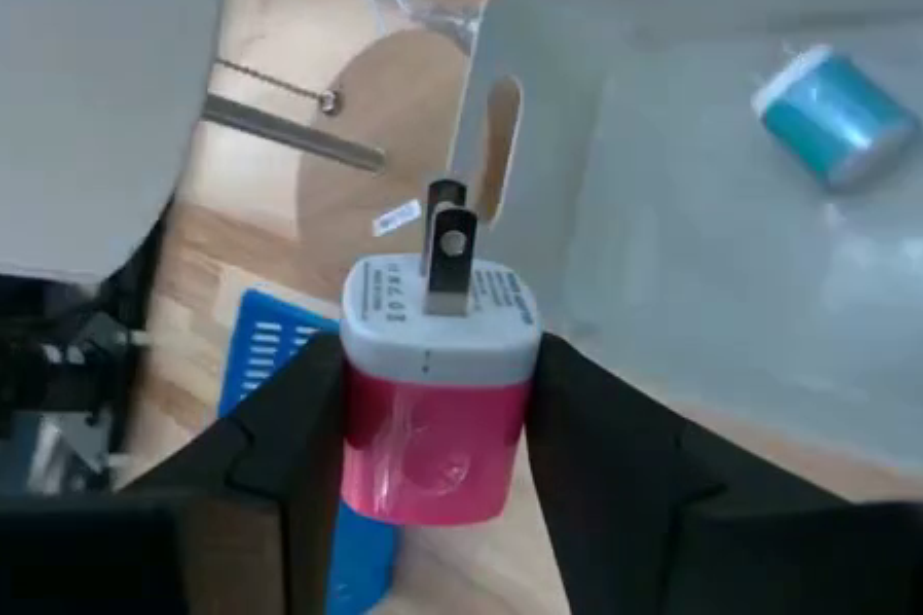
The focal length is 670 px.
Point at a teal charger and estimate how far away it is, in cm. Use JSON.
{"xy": [835, 114], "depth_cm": 20.5}
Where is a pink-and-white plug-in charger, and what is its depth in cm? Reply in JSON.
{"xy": [434, 398], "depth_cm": 9.0}
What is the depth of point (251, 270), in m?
0.47
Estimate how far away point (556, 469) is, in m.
0.09
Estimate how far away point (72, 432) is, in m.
0.59
